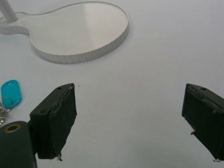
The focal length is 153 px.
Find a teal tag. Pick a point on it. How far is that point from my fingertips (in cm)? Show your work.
Where the fingertips would meet: at (128, 92), depth: about 11.2 cm
Teal tag: at (11, 93), depth: about 19.1 cm
Ahead = object depth - fingertip depth = 19.1 - 11.2 = 7.9 cm
Right of the fingertips: about -14.1 cm
Down from the fingertips: about 0.6 cm
Total distance = sqrt(ahead^2 + right^2 + down^2) = sqrt(7.9^2 + (-14.1)^2 + 0.6^2) = 16.2 cm
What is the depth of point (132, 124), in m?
0.158
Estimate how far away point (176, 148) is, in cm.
14.0
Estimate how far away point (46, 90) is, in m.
0.195
